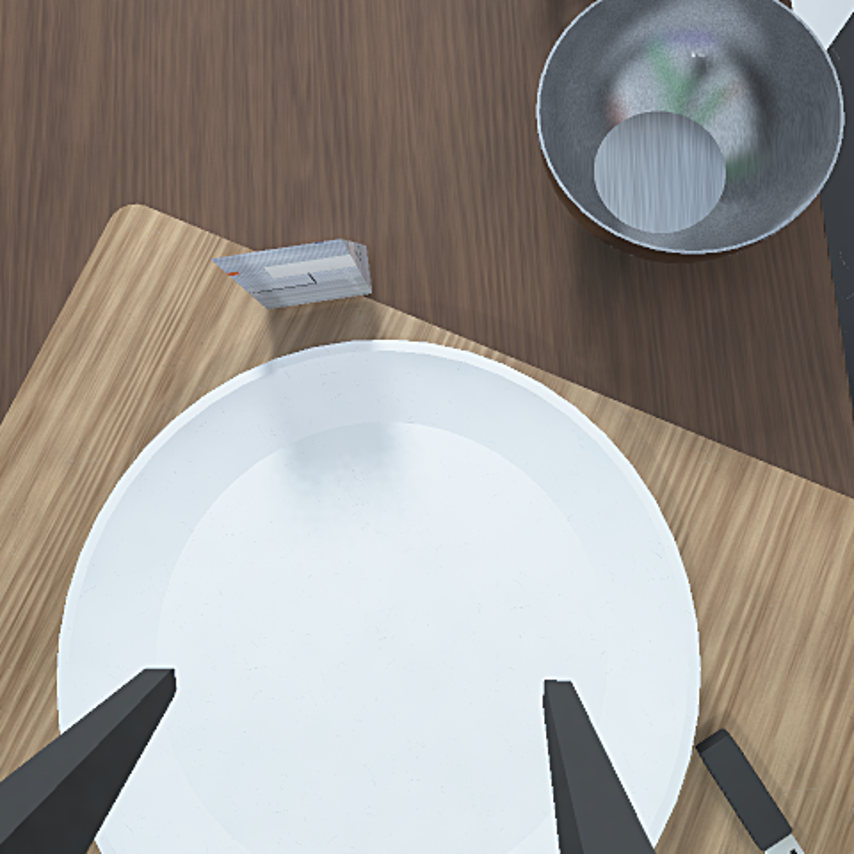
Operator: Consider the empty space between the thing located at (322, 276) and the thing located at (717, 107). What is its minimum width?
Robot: 77 millimeters
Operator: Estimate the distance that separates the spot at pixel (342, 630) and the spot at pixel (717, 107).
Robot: 265 millimeters
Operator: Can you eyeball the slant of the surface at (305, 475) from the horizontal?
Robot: 0 degrees
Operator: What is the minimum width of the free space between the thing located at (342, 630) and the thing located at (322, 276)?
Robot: 25 millimeters
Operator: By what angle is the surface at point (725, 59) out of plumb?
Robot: 37 degrees
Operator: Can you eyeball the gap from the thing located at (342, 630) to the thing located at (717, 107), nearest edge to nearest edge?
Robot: 57 millimeters
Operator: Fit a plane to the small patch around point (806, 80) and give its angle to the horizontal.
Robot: 75 degrees
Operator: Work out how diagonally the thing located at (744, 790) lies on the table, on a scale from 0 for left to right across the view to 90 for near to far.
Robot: 58 degrees
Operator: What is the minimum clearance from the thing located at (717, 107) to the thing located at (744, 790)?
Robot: 174 millimeters
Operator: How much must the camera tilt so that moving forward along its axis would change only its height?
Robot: 10 degrees
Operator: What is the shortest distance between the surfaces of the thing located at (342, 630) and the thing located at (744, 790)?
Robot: 12 millimeters
